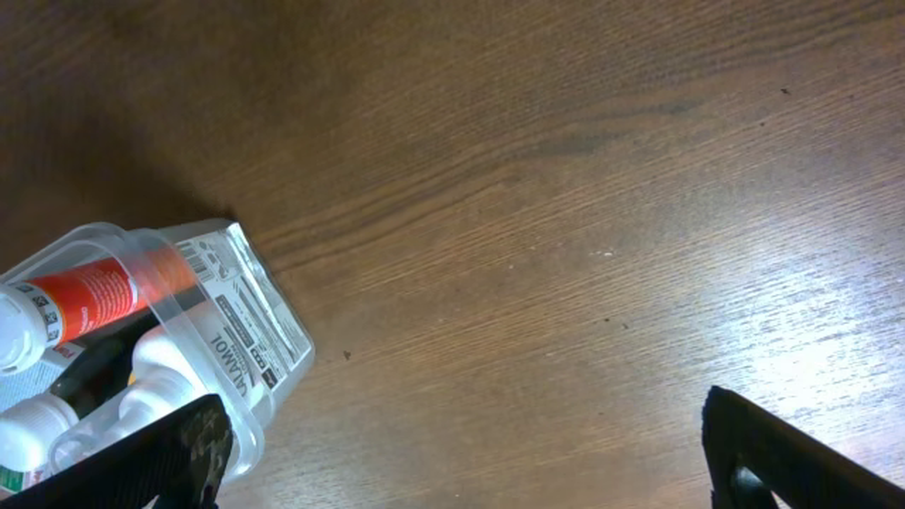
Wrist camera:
[request] the container near (x=234, y=287) less than 30 centimeters from the end effector fingertips
Reply YES or NO.
[reply] YES
